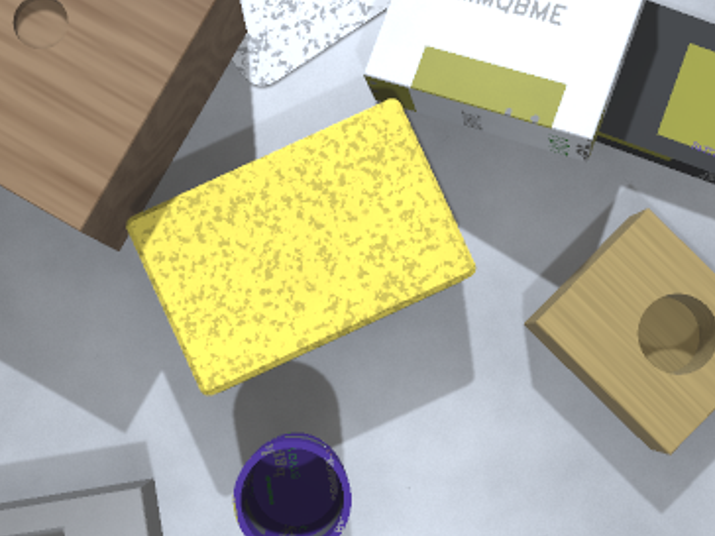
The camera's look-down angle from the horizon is 84 degrees.
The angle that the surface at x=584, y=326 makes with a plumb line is 90 degrees.
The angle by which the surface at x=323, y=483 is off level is 0 degrees.
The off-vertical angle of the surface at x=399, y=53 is 77 degrees.
